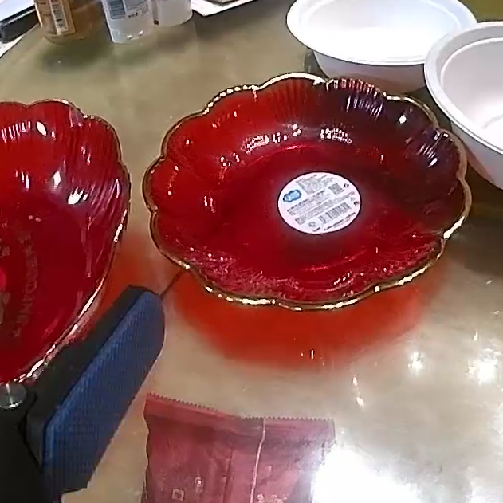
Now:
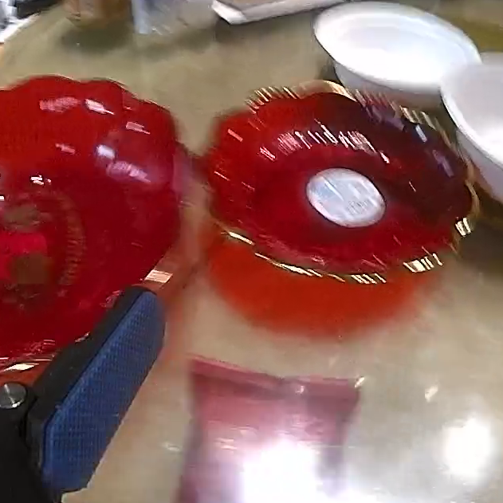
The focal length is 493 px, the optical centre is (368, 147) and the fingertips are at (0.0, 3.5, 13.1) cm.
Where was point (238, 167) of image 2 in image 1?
[195, 181]
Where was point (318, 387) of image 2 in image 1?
[285, 429]
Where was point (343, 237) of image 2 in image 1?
[315, 252]
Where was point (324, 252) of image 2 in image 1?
[293, 272]
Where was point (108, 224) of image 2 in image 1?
[61, 256]
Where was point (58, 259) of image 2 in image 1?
[16, 296]
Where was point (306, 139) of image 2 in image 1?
[273, 141]
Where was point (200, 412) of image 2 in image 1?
[155, 458]
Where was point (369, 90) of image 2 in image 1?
[342, 76]
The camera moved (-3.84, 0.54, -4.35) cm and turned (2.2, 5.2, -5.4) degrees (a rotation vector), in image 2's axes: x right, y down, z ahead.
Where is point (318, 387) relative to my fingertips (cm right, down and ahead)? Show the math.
Same point in image 1: (285, 429)
Lens distortion: too large to triangulate
Depth ≈ 21.2 cm
Right of the camera ≈ -2.4 cm
Down from the camera ≈ 11.3 cm
Offset = (right, down, depth) - fingertips = (-2.4, 11.3, 21.2) - (0.0, 3.5, 13.1) = (-2.4, 7.8, 8.1) cm
If I closed now, would that point be between the fingertips? no
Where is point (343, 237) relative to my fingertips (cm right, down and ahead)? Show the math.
Same point in image 1: (315, 252)
Lens distortion: small
Corrected for the turn = (315, 252) rotated by (-2.2, -5.2, 5.4) degrees = (258, 266)
Parallax in x = 258 - 343 = -85 px
Pixels from centre = 258 - 368 = -110 px
Depth = (focal length * move right - pixels from centre * move ahead) / parallax = (493 * (-3.84) - (-110) * (-4.35)) / (-85) = (-1893.12 - 478.5) / (-85) = -2371.62 / (-85) = 27.9 cm
Right of the camera = (x - centre x) * depth / focal length = (343 - 368) * 27.9 / 493 = -1.4 cm
Down from the camera = (y - centre y) * depth / focal length = (237 - 147) * 27.9 / 493 = 5.1 cm
Offset = (right, down, depth) - fingertips = (-1.4, 5.1, 27.9) - (0.0, 3.5, 13.1) = (-1.4, 1.6, 14.8) cm
If I closed now, would that point be between the fingertips? no
